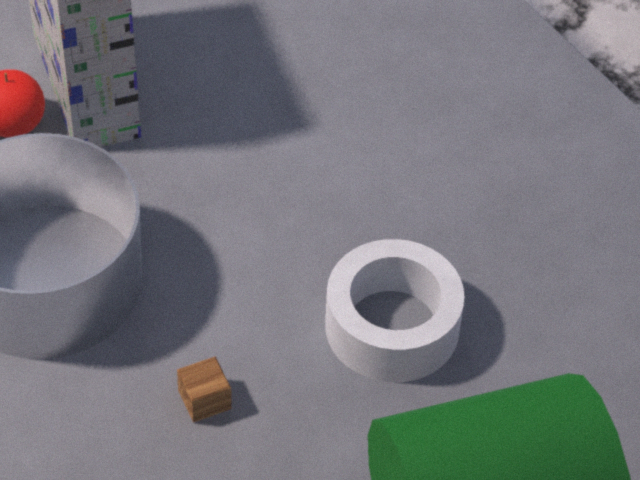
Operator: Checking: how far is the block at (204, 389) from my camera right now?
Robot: 1.47 m
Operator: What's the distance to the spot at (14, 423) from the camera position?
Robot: 1.48 m
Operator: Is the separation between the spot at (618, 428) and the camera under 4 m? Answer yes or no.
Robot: yes
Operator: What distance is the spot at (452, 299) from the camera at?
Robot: 1.51 m
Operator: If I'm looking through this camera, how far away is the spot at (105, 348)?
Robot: 1.53 m
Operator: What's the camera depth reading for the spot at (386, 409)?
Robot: 1.50 m
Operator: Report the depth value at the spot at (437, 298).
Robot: 1.54 m
